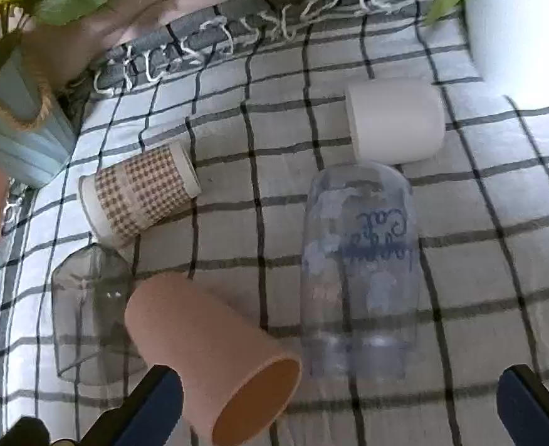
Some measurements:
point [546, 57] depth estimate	22.9 cm
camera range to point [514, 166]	25.6 cm
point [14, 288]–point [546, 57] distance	56.2 cm
